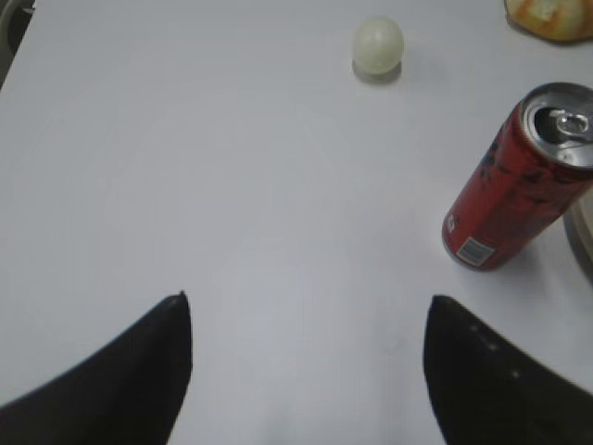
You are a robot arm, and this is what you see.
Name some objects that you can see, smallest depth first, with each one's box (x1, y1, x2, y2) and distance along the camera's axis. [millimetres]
- red soda can: [442, 83, 593, 270]; 225 mm
- round plate: [563, 190, 593, 278]; 339 mm
- white ball: [353, 16, 404, 75]; 395 mm

